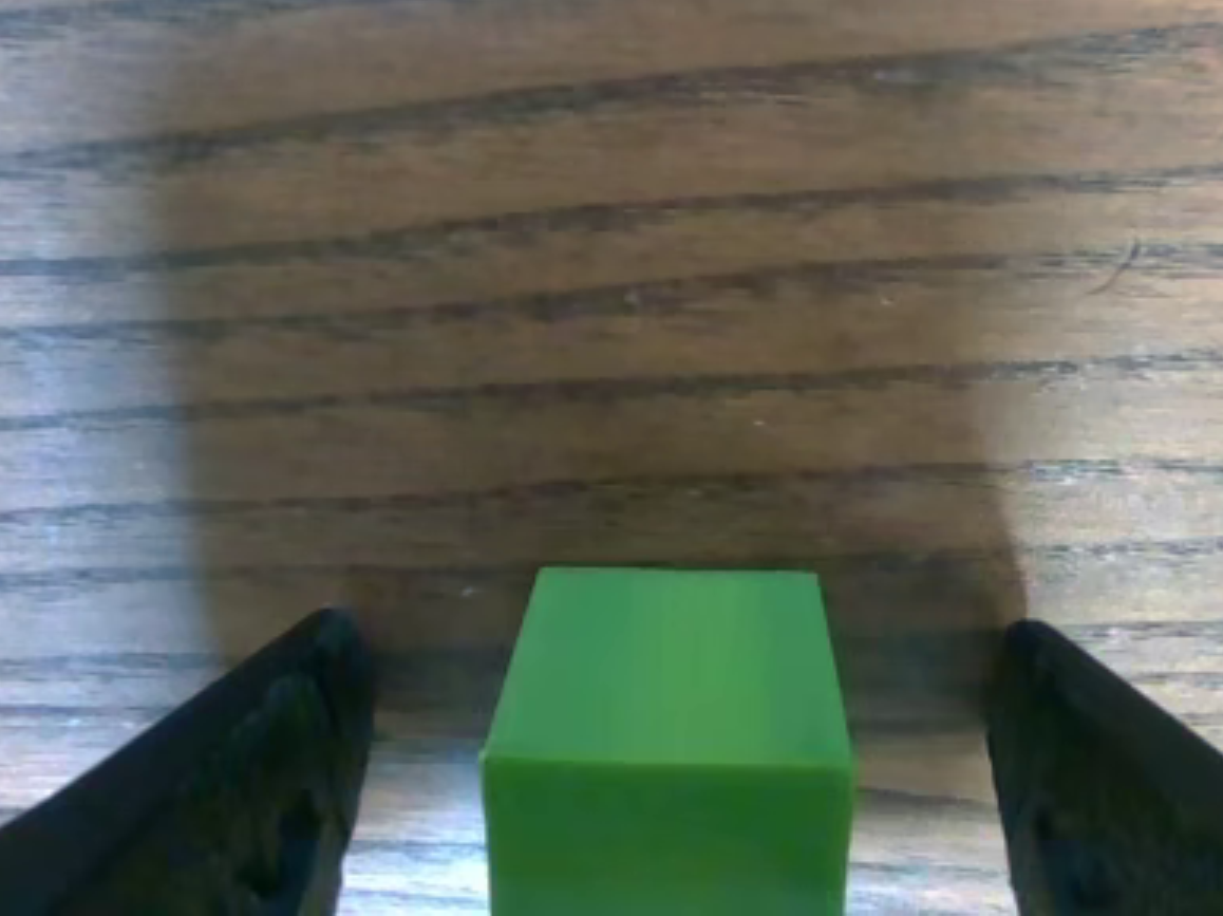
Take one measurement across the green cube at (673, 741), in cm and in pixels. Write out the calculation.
True size ≈ 2.5 cm
Endpoints: (489, 741), (847, 741)
Size in pixels = 847 − 489 = 358 px
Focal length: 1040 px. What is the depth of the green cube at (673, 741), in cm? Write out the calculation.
Distance = focal length × true size ÷ size in pixels = 1040 × 2.5 ÷ 358 = 7.3 cm
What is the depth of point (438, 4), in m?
0.083
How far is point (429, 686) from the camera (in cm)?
9.9
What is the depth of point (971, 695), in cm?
9.9
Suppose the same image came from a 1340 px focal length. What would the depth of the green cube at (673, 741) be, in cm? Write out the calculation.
Distance = focal length × true size ÷ size in pixels = 1340 × 2.5 ÷ 358 = 9.4 cm
